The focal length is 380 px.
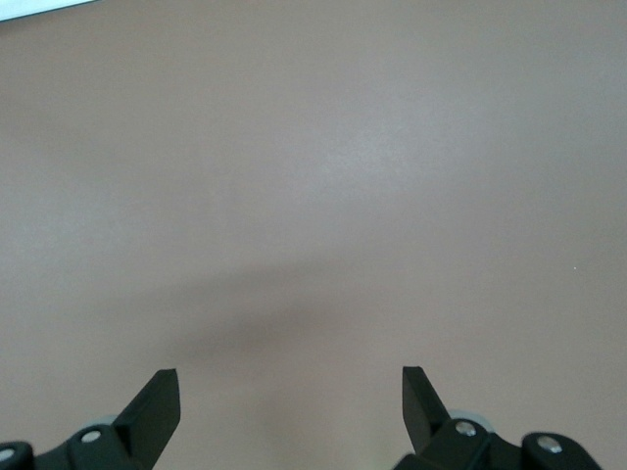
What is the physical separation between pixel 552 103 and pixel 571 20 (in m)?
0.129

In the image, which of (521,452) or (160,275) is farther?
(160,275)

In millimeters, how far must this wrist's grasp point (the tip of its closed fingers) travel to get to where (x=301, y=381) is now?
523

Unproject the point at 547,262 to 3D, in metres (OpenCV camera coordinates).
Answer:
(0.381, 0.043, 0.620)

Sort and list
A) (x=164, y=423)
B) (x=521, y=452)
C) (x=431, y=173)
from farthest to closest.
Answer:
(x=431, y=173)
(x=164, y=423)
(x=521, y=452)

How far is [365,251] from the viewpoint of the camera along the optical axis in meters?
0.630

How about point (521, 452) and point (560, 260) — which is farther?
point (560, 260)

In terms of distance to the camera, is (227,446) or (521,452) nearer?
(521,452)

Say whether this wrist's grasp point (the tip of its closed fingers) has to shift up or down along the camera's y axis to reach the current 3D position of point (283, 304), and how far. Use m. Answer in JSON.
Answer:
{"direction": "down", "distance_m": 0.055}

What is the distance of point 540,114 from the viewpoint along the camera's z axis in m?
0.602

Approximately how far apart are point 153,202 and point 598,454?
0.866 metres

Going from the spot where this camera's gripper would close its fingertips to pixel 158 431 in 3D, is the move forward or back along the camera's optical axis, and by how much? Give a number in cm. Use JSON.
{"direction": "back", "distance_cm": 3.2}

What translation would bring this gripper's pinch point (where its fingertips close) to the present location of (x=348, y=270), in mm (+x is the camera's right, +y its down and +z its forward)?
(65, -3, 470)

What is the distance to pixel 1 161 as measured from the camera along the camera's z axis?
64.3cm

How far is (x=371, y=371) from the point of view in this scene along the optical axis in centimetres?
64.5

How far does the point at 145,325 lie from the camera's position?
655 mm

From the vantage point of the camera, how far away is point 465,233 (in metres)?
0.621

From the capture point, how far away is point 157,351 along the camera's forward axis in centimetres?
65.8

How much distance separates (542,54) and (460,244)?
326 millimetres

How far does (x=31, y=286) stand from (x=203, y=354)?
1.066 feet

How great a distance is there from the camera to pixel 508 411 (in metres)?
0.640

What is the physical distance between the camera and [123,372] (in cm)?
66.3

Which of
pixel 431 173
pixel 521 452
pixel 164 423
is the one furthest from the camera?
pixel 431 173

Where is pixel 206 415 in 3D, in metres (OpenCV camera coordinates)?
(-0.193, 0.315, 0.661)

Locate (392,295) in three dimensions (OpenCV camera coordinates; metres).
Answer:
(0.128, 0.098, 0.634)

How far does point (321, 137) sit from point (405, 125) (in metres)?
0.136

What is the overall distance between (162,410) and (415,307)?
0.550m
